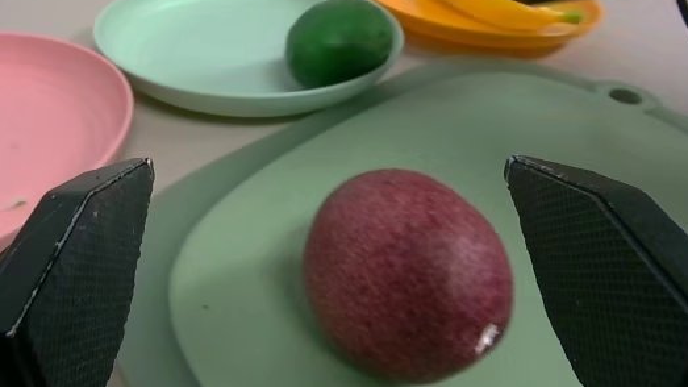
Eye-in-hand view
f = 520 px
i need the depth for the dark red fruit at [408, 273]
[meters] 0.131 m
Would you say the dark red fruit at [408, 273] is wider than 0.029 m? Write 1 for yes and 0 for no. 1
